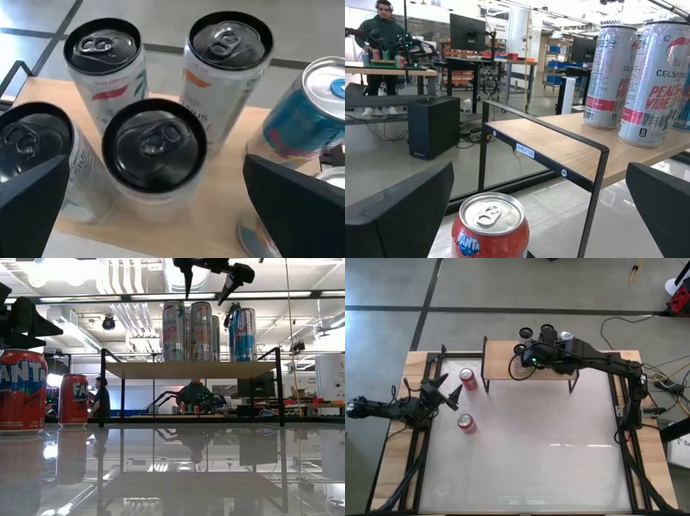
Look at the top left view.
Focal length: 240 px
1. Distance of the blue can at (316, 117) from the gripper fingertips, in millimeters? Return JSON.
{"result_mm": 115}
